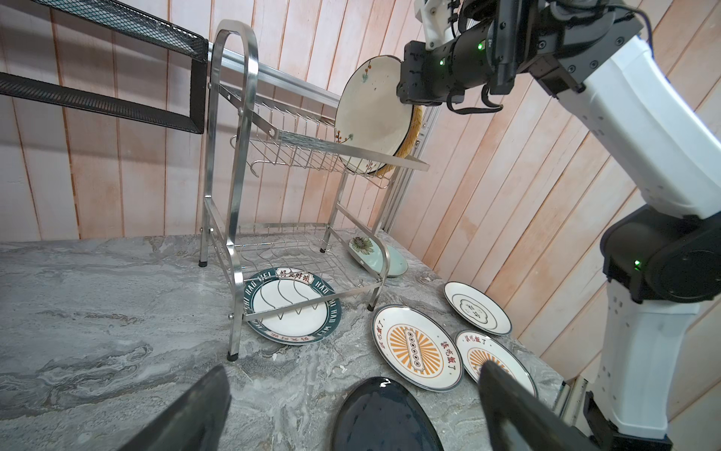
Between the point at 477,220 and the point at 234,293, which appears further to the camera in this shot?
the point at 477,220

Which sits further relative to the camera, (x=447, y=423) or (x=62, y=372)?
(x=447, y=423)

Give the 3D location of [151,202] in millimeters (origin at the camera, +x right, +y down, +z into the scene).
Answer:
(-446, -62, 558)

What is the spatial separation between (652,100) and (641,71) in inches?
1.16

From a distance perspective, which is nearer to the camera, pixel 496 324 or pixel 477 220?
pixel 496 324

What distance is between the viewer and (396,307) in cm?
60.2

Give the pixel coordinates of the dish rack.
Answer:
(234,117)

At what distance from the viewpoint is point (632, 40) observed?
230 mm

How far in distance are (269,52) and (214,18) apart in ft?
0.368

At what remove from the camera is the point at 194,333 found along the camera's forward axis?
1.335 ft

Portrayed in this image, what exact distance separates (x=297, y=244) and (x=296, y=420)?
0.446 meters

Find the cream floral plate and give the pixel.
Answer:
[370, 114]

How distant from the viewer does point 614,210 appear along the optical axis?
2.005ft

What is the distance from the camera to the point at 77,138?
1.472 feet

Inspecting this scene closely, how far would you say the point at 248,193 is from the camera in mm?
687

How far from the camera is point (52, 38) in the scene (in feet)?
1.268

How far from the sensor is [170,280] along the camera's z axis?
1.571 ft

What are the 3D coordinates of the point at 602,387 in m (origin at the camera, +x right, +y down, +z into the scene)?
(0.382, 0.221, 0.386)

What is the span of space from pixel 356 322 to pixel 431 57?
1.512 feet
